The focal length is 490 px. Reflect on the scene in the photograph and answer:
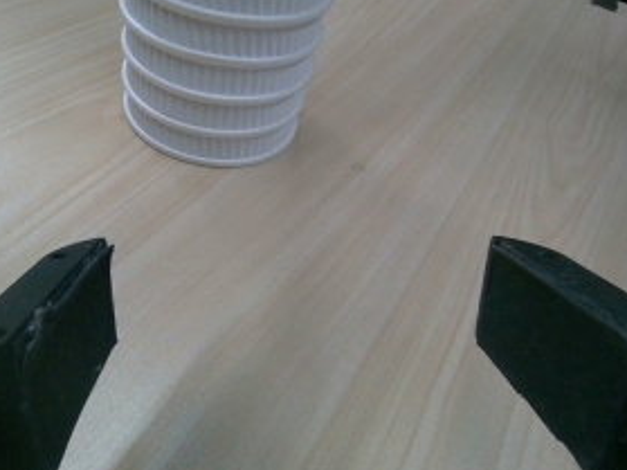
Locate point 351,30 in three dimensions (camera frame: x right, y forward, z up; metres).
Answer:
(0.023, 0.311, 0.129)

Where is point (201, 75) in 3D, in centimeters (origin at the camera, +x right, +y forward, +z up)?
(-3.9, 16.3, 5.5)

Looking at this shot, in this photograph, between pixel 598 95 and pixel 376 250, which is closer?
pixel 376 250

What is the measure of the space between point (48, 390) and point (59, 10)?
0.249 metres

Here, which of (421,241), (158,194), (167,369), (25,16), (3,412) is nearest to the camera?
(3,412)

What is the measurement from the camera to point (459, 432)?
0.480 ft

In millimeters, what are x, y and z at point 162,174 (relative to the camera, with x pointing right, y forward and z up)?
(-59, 184, 24)

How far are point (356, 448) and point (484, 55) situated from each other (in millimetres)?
285

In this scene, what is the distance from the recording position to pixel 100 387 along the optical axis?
12.4cm

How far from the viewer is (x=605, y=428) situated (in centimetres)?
7.0

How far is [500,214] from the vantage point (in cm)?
22.1

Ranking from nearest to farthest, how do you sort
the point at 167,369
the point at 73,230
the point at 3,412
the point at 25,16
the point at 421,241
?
the point at 3,412
the point at 167,369
the point at 73,230
the point at 421,241
the point at 25,16

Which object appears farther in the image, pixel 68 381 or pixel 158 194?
pixel 158 194

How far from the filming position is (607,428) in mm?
69

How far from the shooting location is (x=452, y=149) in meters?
0.247

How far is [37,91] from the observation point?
0.196 meters

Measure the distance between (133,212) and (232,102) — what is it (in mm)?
53

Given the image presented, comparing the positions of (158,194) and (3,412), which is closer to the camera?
(3,412)

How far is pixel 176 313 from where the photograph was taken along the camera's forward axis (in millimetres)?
145

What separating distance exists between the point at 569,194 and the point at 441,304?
11.2 cm

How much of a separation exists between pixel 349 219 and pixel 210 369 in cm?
8.4

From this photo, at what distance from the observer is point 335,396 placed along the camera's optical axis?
143mm

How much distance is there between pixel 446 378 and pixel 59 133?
167 millimetres
